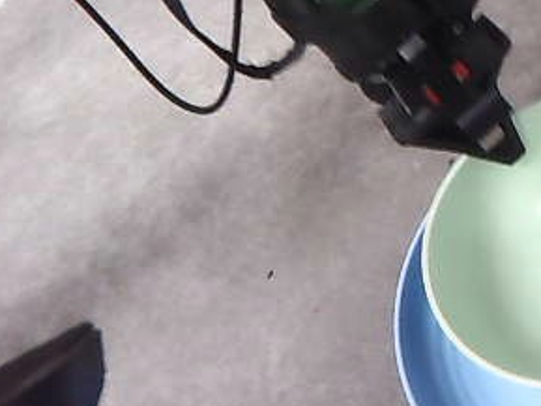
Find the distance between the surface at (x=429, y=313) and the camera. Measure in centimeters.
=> 40.0
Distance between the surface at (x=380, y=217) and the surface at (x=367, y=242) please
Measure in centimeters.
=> 1.6
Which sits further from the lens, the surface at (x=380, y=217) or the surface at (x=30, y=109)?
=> surface at (x=30, y=109)
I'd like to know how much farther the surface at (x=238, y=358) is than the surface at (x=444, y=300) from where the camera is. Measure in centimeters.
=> 11.8
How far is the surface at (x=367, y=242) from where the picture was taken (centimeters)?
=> 46.2
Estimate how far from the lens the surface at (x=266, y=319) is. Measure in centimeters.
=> 47.3
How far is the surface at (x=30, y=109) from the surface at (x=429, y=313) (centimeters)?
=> 43.0
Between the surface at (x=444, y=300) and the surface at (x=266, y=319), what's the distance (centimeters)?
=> 14.4
